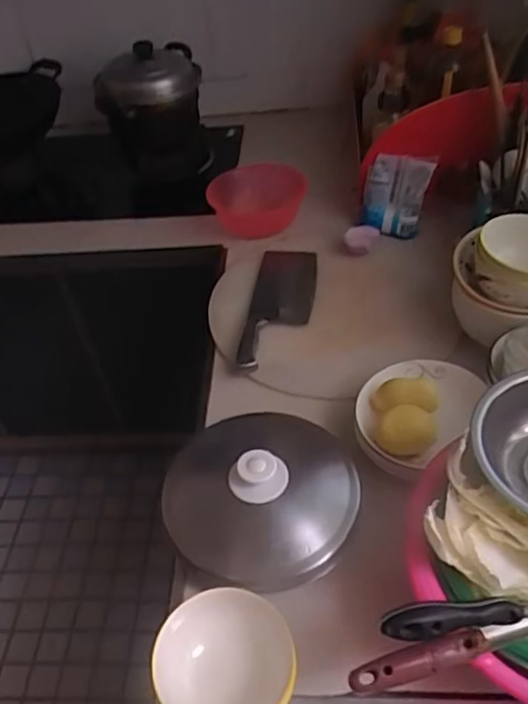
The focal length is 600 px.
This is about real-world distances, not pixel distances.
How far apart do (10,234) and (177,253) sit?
352 millimetres

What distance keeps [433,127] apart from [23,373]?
1.168 metres

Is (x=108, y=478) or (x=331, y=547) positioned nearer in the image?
(x=331, y=547)

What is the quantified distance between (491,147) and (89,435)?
4.106 ft

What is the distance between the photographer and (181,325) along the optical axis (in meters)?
1.441

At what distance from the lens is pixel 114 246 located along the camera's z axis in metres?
1.138

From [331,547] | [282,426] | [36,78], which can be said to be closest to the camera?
[331,547]

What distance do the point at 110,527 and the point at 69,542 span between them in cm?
12.1

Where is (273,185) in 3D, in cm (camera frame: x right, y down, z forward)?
(1.9, -31.3, 113.6)

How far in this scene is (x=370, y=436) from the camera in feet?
2.428

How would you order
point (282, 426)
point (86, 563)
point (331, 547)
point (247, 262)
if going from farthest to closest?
point (86, 563) > point (247, 262) > point (282, 426) > point (331, 547)

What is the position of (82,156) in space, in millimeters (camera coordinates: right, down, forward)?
(-407, -439, 1353)

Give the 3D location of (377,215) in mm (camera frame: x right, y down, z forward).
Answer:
(202, -242, 1078)

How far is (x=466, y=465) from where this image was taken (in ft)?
1.884

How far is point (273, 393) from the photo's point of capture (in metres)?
0.872

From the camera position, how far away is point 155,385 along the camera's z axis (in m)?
1.663

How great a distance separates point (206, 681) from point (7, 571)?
1164 millimetres

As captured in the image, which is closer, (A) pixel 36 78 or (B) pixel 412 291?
(B) pixel 412 291

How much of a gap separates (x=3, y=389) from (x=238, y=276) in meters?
0.921

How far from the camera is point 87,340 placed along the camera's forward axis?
1.496 m

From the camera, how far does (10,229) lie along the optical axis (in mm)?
1214

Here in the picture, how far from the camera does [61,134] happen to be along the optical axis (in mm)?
1504

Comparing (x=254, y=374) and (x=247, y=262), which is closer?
(x=254, y=374)
